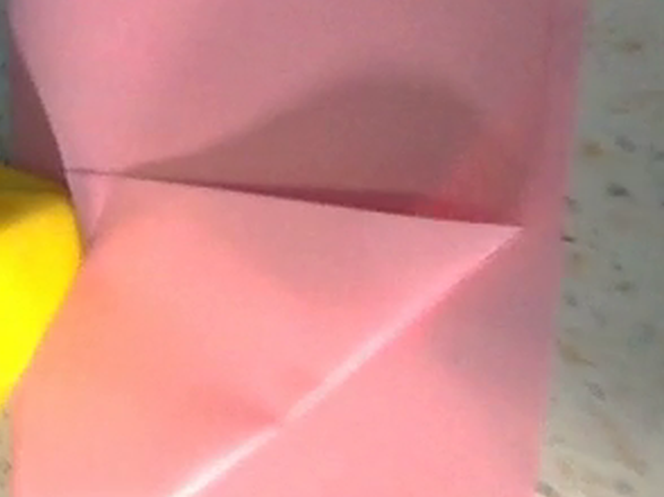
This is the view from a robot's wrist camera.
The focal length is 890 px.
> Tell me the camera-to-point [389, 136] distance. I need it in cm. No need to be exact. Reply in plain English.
Point [389, 136] sits 13 cm from the camera.
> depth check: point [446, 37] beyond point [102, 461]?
No
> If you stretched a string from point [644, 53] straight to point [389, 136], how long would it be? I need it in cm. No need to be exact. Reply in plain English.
The distance of point [644, 53] from point [389, 136] is about 3 cm.
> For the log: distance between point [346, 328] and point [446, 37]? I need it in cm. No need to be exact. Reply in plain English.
Taking depth into account, point [346, 328] and point [446, 37] are 4 cm apart.
